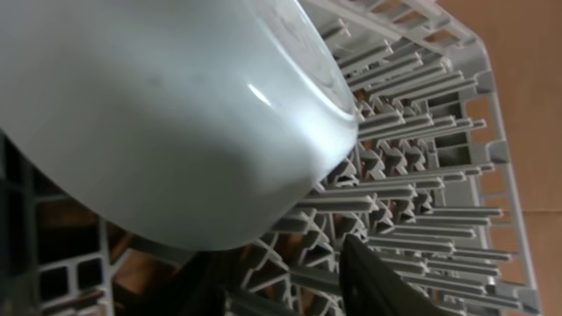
Query: Measure pixel (534, 193) to pixel (466, 156), straight line.
a) 182 millimeters b) 314 millimeters c) 105 millimeters d) 61 millimeters
Result: a) 182 millimeters
Query: Could you estimate how far pixel (418, 147) is from the camera?
a) 1421 millimeters b) 733 millimeters c) 195 millimeters d) 378 millimeters
Result: d) 378 millimeters
Query: Please compute the straight-line distance between pixel (357, 86) and pixel (364, 53).
a) 168 millimeters b) 35 millimeters c) 77 millimeters d) 369 millimeters
Result: b) 35 millimeters
Query: how far pixel (418, 147) from pixel (529, 141)
a) 152 millimeters b) 381 millimeters c) 241 millimeters d) 96 millimeters
Result: c) 241 millimeters
Query: Compare pixel (466, 156) with pixel (529, 141): which one is closer to the camera?
a) pixel (466, 156) b) pixel (529, 141)
Result: a) pixel (466, 156)
